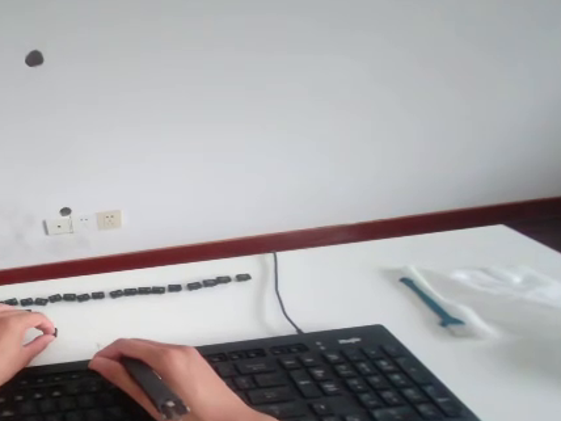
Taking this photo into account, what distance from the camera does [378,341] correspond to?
486 mm

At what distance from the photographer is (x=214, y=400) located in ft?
1.009

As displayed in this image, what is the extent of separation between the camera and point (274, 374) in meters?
0.411

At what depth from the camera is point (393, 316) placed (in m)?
0.554

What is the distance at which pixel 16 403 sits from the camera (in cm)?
29.7

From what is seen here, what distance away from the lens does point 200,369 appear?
330 mm
